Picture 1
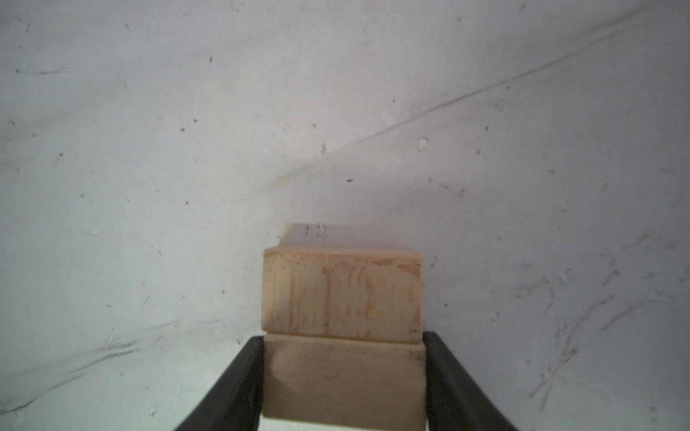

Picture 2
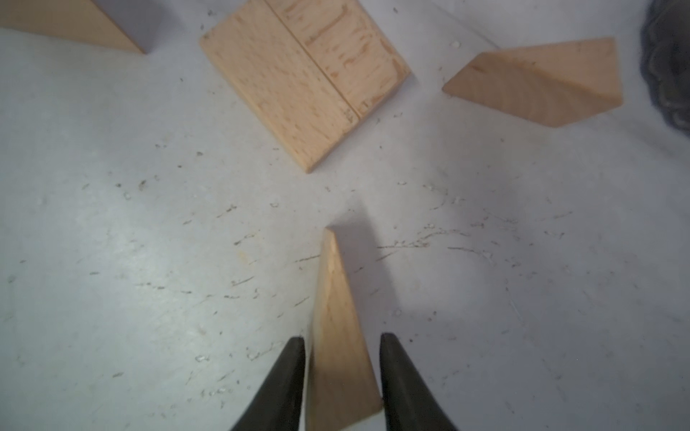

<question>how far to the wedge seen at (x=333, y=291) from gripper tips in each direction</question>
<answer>To get to the wedge seen at (x=333, y=291): 0.3 cm left, 2.6 cm up and 0.2 cm forward.</answer>
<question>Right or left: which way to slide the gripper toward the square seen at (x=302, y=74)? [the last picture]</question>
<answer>Easy: left.</answer>
